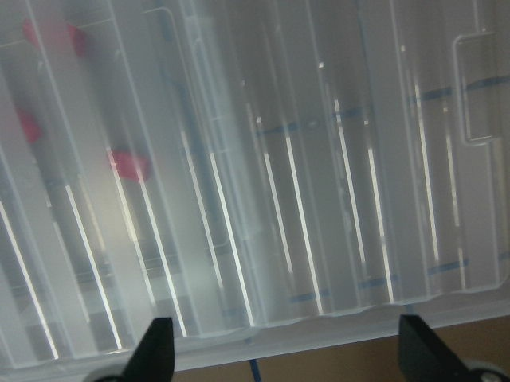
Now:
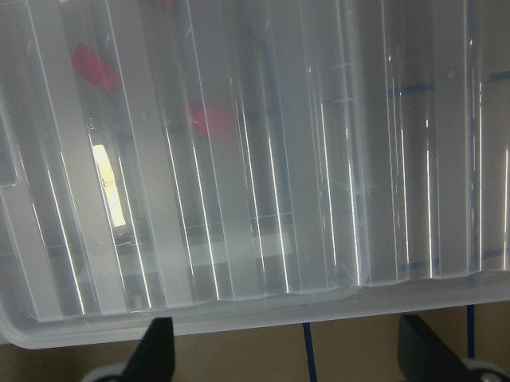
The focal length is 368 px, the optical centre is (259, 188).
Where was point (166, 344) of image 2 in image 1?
on the gripper
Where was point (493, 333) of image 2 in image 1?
hidden
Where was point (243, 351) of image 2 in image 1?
out of view
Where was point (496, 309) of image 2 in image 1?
hidden
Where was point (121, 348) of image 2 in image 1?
out of view
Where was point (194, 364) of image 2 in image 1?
out of view
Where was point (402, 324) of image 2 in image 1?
on the gripper
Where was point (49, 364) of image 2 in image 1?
out of view
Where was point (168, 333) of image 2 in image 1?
on the gripper
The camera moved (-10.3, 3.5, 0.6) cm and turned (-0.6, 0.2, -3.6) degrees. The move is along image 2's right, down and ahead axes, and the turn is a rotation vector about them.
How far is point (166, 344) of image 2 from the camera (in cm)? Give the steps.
Same point in image 1: it moves with the camera, so can't triangulate
Depth ≈ 13.4 cm
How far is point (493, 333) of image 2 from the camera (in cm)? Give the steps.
Same point in image 1: hidden, so can't triangulate
Depth ≈ 53.9 cm
